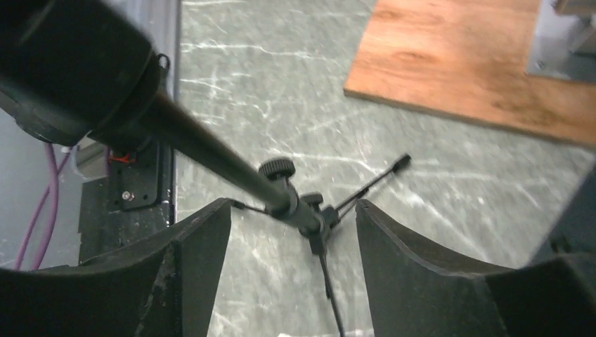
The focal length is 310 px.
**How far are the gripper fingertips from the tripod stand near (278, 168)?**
1.4 in

